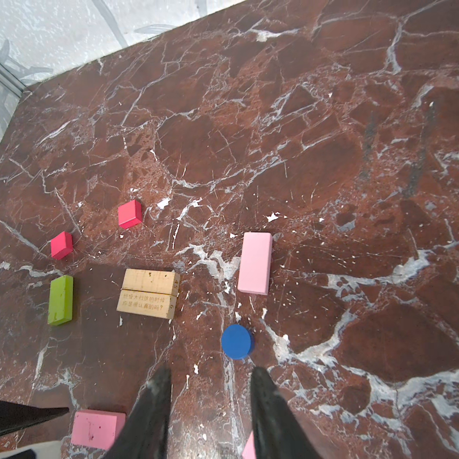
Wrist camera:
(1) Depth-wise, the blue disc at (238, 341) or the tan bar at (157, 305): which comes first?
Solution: The blue disc is nearer.
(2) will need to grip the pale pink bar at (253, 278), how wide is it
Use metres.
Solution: Close to 0.031 metres.
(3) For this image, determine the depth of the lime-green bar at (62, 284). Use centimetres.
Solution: Estimated at 37.5 centimetres.
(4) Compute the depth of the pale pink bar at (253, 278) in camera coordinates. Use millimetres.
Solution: Around 267 millimetres.
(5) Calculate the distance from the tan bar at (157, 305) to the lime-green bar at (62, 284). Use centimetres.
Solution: Estimated: 16.8 centimetres.
